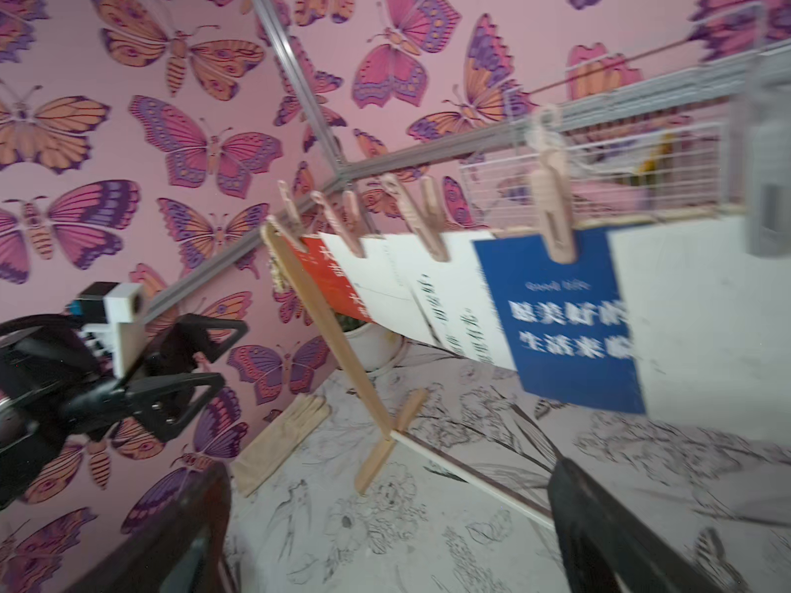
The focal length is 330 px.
The red card is positioned to the gripper's left.
To center on the clothespeg at x=424, y=221, the arm must translate right.
Looking down the gripper's axis, the fingertips are behind the clothespeg at x=424, y=221 by 17 centimetres.
